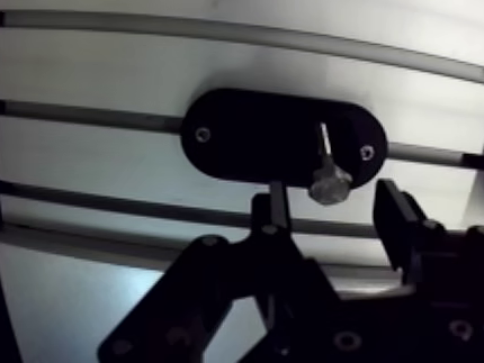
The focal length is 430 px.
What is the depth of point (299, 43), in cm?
20.9
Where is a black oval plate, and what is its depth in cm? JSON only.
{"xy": [231, 141], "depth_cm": 20.7}
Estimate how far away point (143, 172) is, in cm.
22.5
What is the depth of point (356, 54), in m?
0.212
